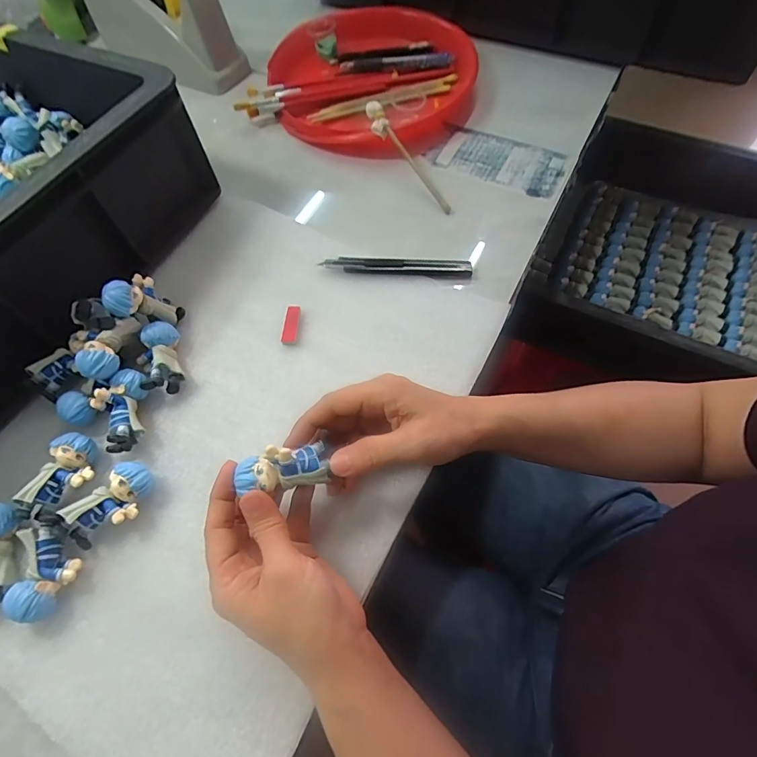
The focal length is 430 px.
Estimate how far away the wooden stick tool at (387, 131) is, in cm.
44.0
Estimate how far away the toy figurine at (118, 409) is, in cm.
33.1
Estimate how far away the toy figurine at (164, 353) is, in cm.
35.4
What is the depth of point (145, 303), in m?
0.344
